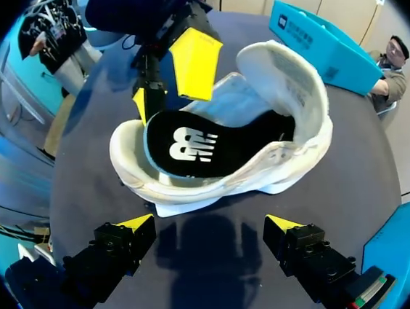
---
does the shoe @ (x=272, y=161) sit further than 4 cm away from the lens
Yes.
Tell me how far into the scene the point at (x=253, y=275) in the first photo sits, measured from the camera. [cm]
14.7 cm.
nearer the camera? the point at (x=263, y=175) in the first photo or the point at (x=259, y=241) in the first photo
The point at (x=263, y=175) in the first photo.
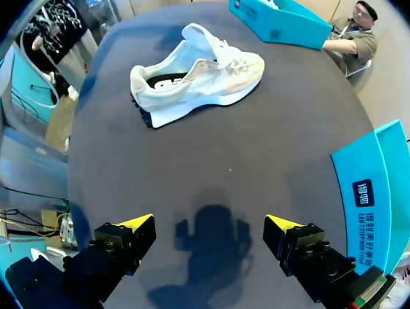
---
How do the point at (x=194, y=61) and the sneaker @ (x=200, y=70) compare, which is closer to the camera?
The sneaker @ (x=200, y=70).
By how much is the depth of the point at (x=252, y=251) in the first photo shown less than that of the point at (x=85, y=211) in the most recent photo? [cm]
8.9 cm.
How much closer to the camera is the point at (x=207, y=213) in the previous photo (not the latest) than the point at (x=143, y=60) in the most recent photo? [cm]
18.9 cm.
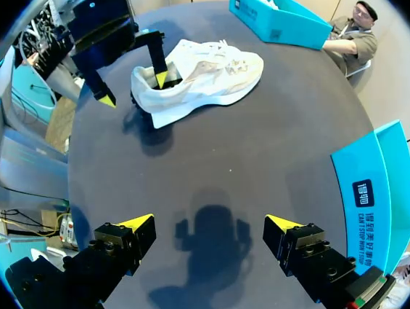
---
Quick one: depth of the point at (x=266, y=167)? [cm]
26.7 cm.
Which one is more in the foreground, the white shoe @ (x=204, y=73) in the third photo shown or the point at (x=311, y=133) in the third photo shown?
The white shoe @ (x=204, y=73) in the third photo shown.
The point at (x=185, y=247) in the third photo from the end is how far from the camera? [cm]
16.8 cm.
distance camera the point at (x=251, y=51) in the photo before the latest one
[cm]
36.5 cm.
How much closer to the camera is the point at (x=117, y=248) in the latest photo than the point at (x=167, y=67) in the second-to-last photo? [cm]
19.4 cm.
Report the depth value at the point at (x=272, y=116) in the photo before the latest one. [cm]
29.7 cm.
